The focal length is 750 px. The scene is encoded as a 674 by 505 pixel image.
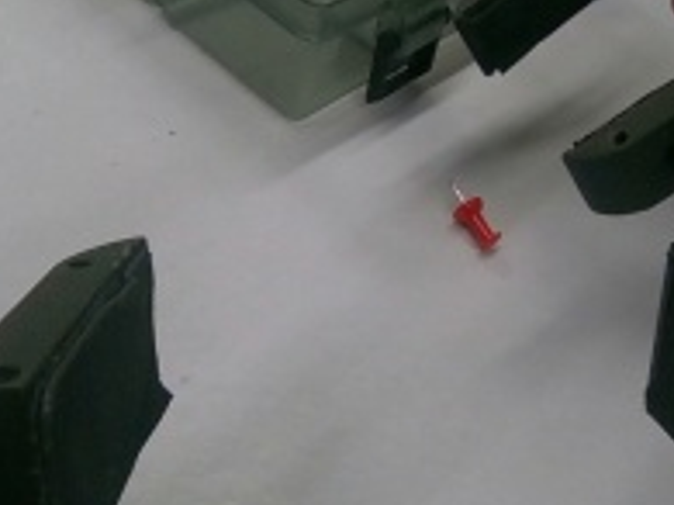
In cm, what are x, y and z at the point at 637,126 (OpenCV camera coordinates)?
(6.1, -2.6, 15.4)

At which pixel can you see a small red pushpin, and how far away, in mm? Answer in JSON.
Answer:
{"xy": [475, 223], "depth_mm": 205}

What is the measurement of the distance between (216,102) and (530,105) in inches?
4.03

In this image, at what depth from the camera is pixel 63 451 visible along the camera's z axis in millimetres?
72

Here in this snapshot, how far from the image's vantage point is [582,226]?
219 mm

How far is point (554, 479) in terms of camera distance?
0.168 meters

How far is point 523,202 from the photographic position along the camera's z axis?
22.0cm

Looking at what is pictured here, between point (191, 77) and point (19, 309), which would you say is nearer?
point (19, 309)

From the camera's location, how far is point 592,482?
0.170 m

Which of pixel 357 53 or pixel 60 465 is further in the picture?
pixel 357 53

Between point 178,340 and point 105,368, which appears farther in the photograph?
point 178,340

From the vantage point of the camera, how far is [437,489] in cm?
16.1

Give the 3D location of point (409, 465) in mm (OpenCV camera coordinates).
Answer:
(16, 47, 163)

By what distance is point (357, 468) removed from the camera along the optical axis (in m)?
0.161

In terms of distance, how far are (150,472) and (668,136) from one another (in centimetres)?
12.5

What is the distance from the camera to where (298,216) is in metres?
0.201

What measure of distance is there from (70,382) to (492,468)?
0.118m

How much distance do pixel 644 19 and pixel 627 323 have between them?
0.490ft
